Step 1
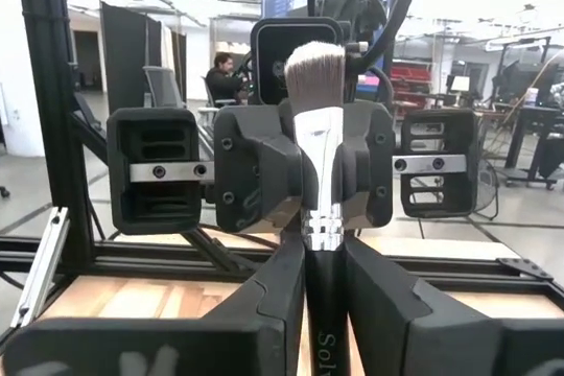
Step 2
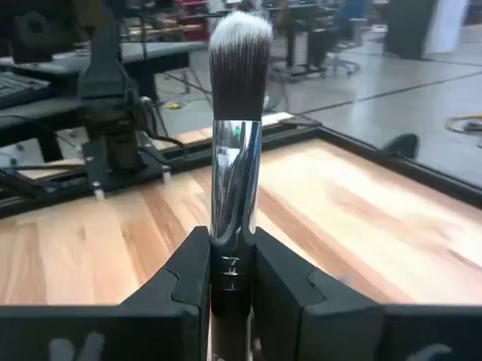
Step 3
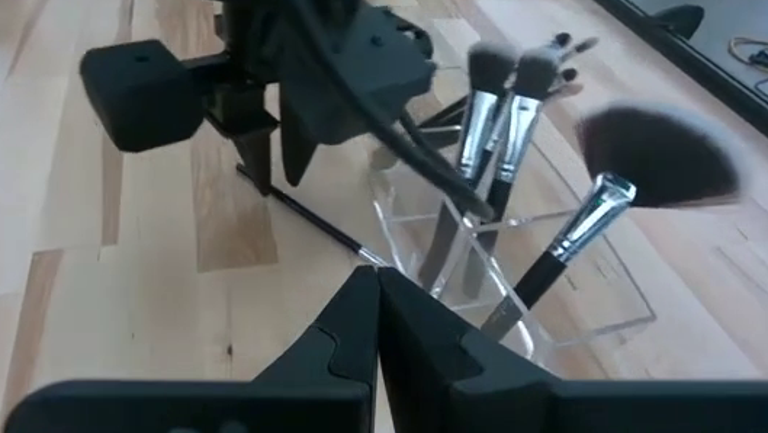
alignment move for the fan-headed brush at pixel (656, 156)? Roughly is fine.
123 millimeters to the right; 5 millimeters up
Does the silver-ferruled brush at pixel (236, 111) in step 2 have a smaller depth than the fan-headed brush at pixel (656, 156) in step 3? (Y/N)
Y
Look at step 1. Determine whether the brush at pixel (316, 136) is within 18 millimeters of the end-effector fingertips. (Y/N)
N
